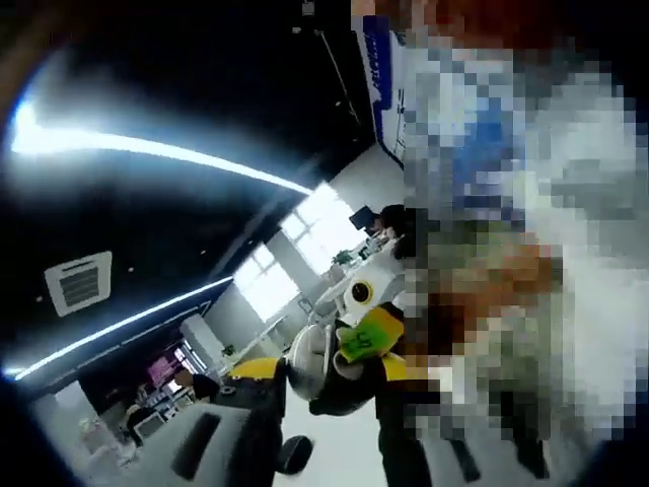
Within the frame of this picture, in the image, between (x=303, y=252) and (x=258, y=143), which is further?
(x=303, y=252)

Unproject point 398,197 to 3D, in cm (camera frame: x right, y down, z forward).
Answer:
(150.7, -132.2, 442.2)

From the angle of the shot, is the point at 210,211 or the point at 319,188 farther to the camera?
the point at 319,188

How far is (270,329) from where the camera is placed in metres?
4.61

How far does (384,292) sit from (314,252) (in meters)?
4.99

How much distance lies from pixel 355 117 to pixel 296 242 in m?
3.24

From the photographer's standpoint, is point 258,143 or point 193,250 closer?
point 258,143

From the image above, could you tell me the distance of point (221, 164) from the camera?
1.97m

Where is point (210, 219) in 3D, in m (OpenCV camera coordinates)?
(-1.851, -0.586, 2.923)

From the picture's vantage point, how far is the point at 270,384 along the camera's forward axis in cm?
7.7

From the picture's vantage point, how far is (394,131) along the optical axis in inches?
109.58

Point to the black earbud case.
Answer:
(340,391)

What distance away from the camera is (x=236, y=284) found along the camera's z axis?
5.95 m

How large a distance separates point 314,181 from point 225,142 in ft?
8.89

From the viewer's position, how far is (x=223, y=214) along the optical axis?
310.7 cm

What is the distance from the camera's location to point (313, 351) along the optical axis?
110mm

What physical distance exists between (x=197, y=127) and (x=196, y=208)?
4.034 feet

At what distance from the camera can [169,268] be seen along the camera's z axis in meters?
2.88
